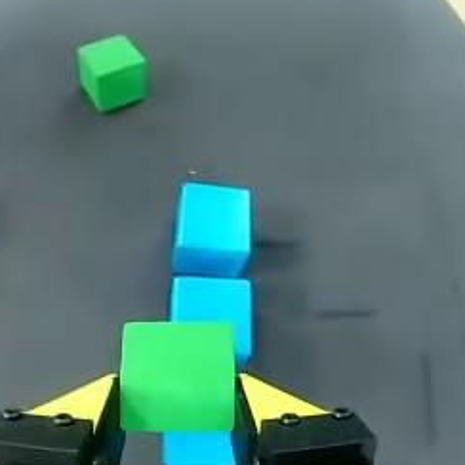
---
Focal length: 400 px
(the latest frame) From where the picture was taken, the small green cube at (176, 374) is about 0.097 m away.
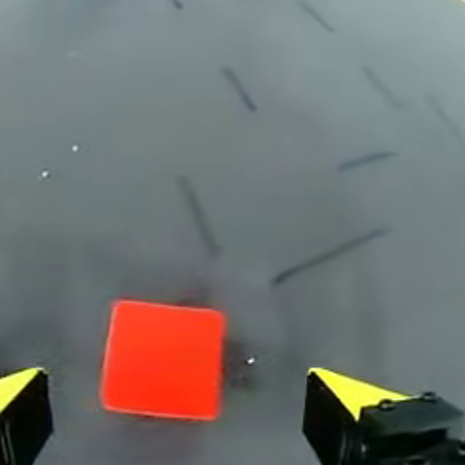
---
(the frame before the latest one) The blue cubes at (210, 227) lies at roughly 0.163 m from the camera.
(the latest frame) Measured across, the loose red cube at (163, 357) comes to 0.032 m.
